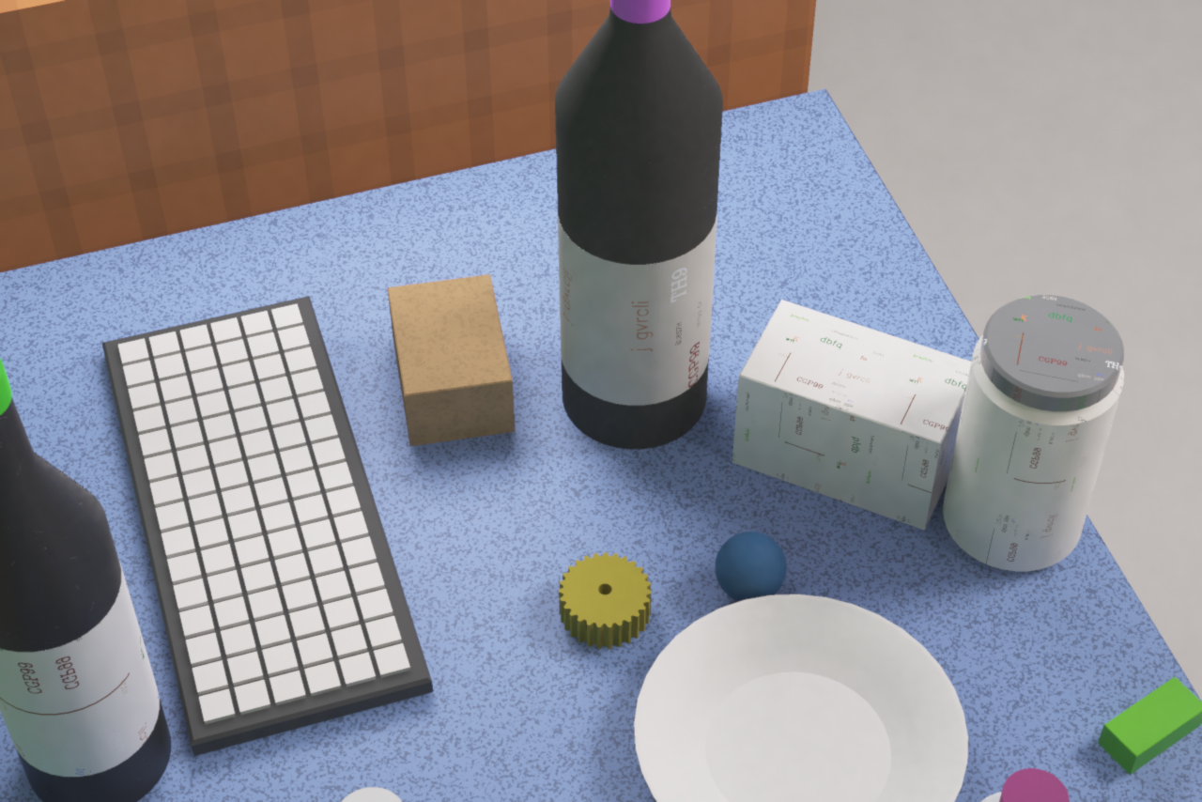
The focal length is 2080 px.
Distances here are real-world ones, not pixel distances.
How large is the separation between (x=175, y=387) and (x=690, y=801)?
41.1 centimetres

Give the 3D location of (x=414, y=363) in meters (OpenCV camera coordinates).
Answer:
(-0.109, -0.022, 1.216)

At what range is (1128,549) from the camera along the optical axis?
85.52 inches

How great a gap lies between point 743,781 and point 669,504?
18.9 centimetres

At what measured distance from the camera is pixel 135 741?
104.7cm

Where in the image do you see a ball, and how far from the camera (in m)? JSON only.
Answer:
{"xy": [750, 566], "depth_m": 1.132}

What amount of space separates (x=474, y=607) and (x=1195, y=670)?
1140 mm

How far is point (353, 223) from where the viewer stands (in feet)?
4.465

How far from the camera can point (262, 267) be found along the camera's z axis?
52.53 inches

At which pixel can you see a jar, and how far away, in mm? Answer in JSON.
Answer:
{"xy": [1033, 431], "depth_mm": 1078}

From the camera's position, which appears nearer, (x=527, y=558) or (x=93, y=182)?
(x=527, y=558)

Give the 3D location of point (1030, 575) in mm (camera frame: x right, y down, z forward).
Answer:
(242, 98, 1173)

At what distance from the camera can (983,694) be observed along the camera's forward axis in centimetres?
112.1

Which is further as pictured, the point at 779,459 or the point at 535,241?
the point at 535,241

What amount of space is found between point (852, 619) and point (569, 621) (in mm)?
154

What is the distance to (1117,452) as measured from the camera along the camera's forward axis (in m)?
2.259

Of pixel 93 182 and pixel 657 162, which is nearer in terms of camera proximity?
pixel 657 162

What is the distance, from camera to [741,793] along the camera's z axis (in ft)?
3.532

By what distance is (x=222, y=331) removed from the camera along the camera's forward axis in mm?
1274
